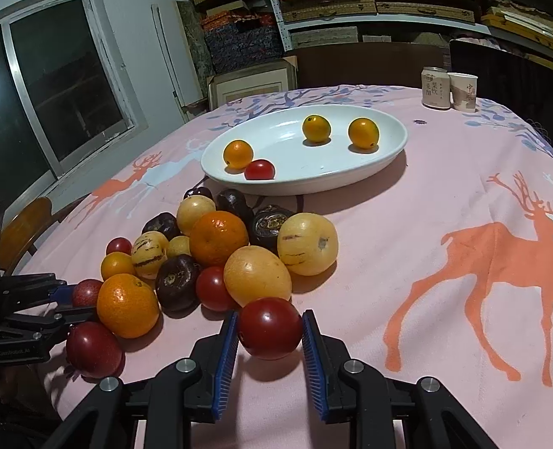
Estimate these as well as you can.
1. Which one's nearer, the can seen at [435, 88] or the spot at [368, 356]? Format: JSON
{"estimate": "spot at [368, 356]"}
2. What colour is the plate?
The plate is white.
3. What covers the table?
A pink tablecloth with orange deer
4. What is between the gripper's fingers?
A dark red round fruit
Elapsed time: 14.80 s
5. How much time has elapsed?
14.80 s
